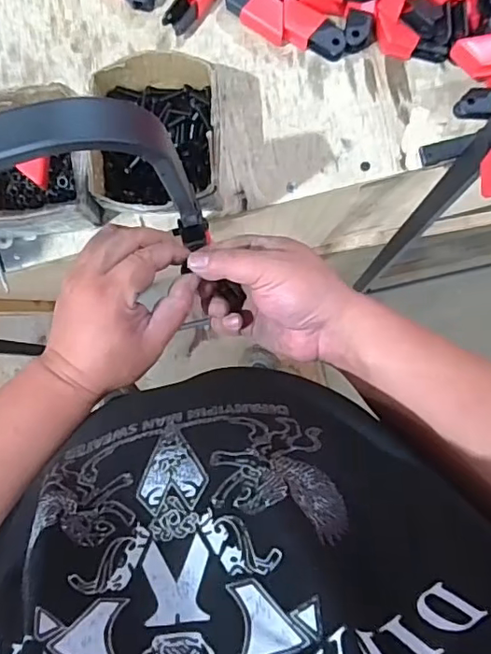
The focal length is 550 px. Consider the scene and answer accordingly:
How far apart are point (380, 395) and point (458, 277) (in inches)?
45.31

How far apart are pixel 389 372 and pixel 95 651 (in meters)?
0.27

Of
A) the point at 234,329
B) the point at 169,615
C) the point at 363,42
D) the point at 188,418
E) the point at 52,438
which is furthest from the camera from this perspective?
the point at 363,42

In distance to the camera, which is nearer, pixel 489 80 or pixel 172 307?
pixel 172 307

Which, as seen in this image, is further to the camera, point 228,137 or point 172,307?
point 228,137

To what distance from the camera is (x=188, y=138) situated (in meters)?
0.61

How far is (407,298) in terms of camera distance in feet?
4.94

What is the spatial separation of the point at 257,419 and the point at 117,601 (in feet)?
0.43

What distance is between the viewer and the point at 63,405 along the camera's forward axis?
15.15 inches

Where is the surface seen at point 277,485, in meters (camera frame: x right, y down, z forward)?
(0.015, 0.080, 0.278)

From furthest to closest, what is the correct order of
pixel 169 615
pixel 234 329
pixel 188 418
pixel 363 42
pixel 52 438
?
pixel 363 42 → pixel 234 329 → pixel 52 438 → pixel 188 418 → pixel 169 615

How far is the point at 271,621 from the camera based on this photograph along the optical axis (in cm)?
22.7

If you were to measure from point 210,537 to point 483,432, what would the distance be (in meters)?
0.20

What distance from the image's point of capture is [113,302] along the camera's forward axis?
1.221 feet

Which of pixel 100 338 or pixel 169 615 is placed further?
pixel 100 338

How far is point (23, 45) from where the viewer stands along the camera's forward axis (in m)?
0.65

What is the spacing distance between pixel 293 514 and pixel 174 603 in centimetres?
6.8

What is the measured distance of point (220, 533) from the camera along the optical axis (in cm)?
26.6

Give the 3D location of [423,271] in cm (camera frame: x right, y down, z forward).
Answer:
(45.6, -14.3, 147.9)

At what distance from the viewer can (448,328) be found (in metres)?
1.50

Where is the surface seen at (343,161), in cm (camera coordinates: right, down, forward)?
(11.0, -19.0, 64.4)

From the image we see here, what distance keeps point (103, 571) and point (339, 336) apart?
23.9 cm

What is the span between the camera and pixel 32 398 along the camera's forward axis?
380 mm
